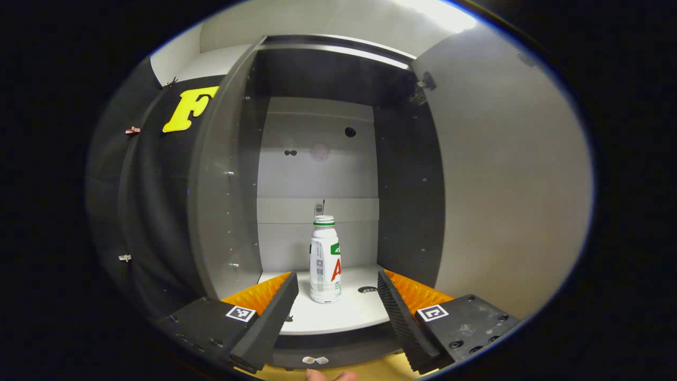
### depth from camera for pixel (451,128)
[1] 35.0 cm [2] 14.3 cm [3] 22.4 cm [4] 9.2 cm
[3]

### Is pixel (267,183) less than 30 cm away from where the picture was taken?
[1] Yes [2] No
[2]

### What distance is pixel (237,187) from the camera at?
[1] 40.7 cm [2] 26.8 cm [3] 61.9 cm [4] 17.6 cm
[2]

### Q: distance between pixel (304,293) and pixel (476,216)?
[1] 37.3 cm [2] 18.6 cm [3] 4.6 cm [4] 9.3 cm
[1]

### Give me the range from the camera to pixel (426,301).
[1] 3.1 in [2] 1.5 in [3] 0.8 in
[1]

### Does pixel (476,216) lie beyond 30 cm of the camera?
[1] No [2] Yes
[1]

